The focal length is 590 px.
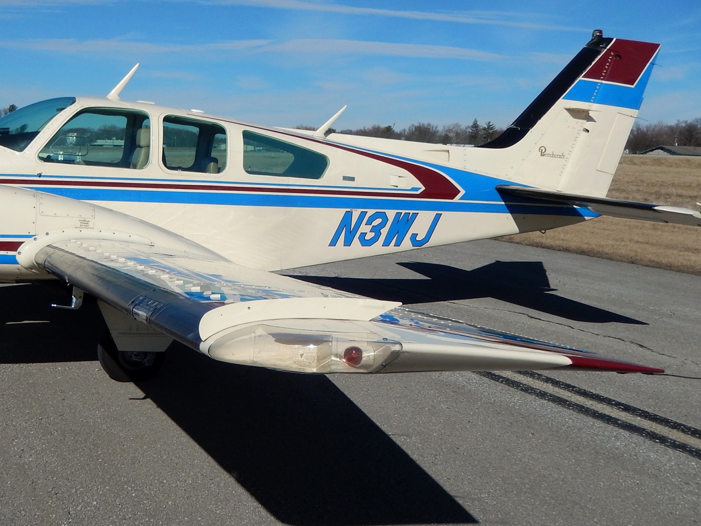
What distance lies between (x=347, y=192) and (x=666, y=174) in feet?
93.6

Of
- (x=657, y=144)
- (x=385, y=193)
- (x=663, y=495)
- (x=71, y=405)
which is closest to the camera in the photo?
(x=663, y=495)

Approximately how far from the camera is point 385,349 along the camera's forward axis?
2.40m

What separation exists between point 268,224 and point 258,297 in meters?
2.98

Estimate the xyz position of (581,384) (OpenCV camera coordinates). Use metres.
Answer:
(2.06, 1.09, 5.22)

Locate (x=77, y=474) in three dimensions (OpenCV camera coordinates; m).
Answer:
(-1.58, 1.23, 3.39)

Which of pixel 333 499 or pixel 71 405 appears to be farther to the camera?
pixel 71 405

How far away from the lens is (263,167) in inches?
246

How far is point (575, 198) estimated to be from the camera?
24.7 feet

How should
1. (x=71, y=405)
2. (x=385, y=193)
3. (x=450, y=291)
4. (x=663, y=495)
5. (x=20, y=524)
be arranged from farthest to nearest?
(x=450, y=291) → (x=385, y=193) → (x=71, y=405) → (x=663, y=495) → (x=20, y=524)

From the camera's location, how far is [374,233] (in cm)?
698

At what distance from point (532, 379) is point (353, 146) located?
338 cm

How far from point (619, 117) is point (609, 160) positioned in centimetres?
61

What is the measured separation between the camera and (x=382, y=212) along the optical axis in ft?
22.9

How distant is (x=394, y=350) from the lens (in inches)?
94.2

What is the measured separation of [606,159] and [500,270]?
8.70ft

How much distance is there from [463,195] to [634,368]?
4937 mm

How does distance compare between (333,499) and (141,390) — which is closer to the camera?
(333,499)

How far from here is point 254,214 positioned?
245 inches

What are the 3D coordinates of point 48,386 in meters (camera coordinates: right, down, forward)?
(-2.37, 0.97, 4.59)

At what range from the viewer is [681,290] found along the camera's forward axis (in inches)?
355

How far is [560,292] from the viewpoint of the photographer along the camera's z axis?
28.3ft

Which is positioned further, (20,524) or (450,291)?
(450,291)
